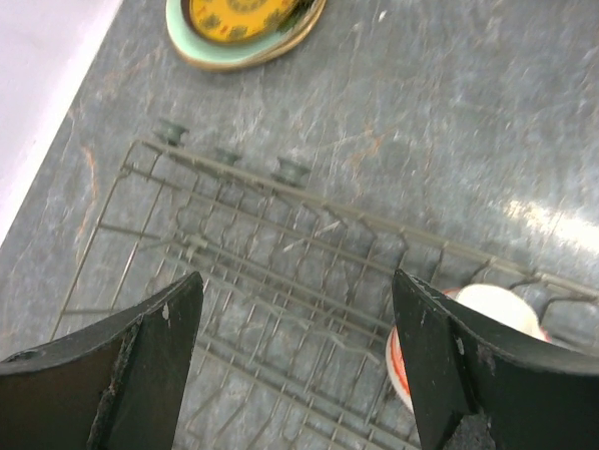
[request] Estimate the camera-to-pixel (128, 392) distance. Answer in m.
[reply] 0.09 meters
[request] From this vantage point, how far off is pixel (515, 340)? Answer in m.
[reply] 0.08 meters
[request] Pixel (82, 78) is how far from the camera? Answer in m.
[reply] 0.53 meters
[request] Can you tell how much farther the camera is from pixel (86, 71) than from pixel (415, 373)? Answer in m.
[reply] 0.41 meters
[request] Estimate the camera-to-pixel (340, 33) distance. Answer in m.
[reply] 0.41 meters
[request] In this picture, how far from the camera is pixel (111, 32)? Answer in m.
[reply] 0.52 meters
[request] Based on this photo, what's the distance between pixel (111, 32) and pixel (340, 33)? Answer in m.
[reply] 0.32 meters
